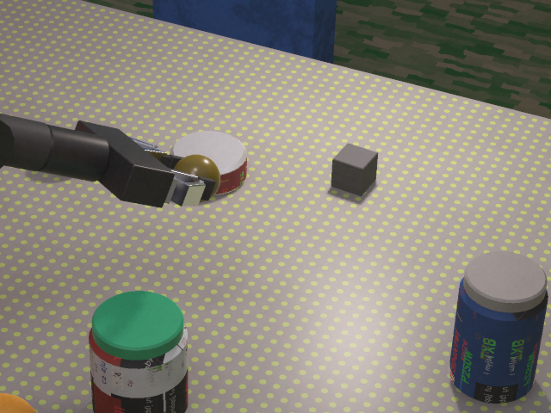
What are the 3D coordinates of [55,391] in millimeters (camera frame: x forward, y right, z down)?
(1439, -204, 172)

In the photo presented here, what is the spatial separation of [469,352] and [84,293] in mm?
396

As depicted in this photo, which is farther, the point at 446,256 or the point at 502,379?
the point at 446,256

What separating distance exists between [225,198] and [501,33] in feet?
7.28

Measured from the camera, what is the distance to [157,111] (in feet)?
6.01

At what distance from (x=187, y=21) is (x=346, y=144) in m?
1.77

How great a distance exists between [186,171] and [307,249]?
224 mm

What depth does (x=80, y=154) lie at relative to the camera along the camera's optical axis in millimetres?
1366

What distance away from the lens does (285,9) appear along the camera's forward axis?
337.6cm

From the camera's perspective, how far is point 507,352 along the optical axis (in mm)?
1398

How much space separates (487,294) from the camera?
137.4cm

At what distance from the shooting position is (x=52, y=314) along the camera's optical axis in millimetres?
1528

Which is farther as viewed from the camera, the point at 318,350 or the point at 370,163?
the point at 370,163

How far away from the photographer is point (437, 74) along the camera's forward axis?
362.7cm

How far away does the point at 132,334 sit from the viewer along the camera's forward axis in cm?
134.5

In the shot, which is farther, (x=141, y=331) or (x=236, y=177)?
(x=236, y=177)

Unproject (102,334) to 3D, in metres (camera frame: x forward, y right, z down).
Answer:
(1.344, -0.149, 0.110)
